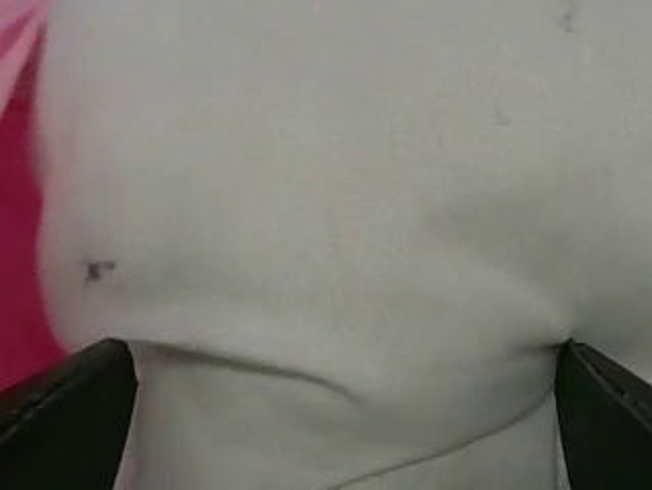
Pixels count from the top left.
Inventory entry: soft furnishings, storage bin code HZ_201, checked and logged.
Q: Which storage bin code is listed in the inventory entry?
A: The storage bin code listed is HZ_201.
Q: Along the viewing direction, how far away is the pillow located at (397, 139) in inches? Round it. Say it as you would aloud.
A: Six inches
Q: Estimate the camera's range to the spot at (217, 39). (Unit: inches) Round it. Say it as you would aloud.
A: Six inches
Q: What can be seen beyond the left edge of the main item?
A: Something bright pink
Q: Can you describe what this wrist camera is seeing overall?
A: A pale, greyish-white piece of soft fabric fills most of the view, with creases near the bottom and a few small dark marks. Two dark gripper fingers reach in from the lower left and lower right corners. A strip of bright pink shows along the left edge.
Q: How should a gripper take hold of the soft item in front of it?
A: Pinch a fold of the fabric firmly between the fingers and lift slowly so it doesn't slip.
